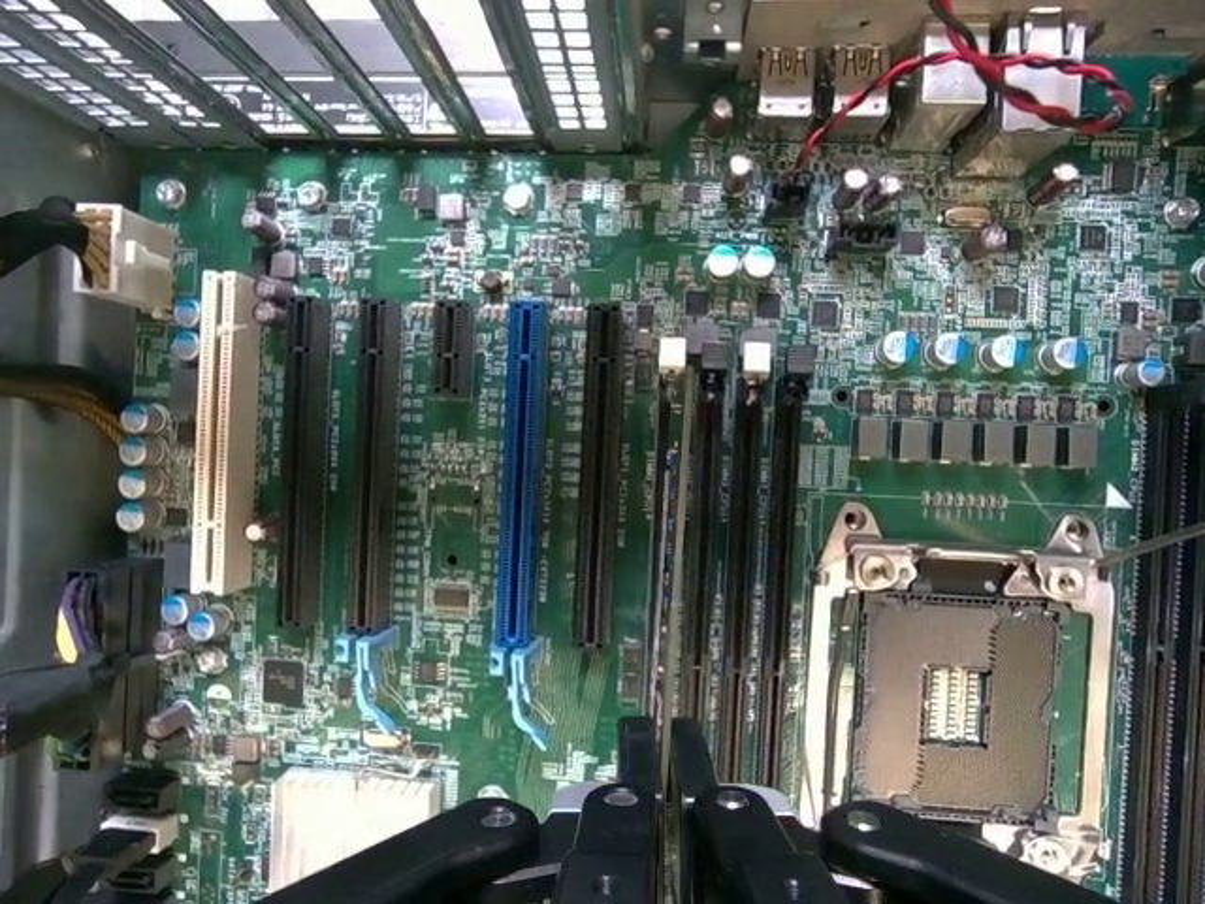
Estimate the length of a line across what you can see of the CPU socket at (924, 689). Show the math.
Actual size ≈ 7.7 cm
Edges: (807, 683), (1107, 699)
Size in the image = √((1107 − 807)² + (699 − 683)²) = 300 px
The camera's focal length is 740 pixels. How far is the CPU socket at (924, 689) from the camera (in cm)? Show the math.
Distance from the camera = focal length × actual size ÷ size in the image = 740 × 7.7 ÷ 300 = 19.0 cm
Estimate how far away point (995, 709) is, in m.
0.19
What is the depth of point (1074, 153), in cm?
19.0
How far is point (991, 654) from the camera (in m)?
0.19
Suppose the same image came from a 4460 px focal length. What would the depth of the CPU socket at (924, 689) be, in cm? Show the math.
Distance from the camera = focal length × actual size ÷ size in the image = 4460 × 7.7 ÷ 300 = 114.5 cm
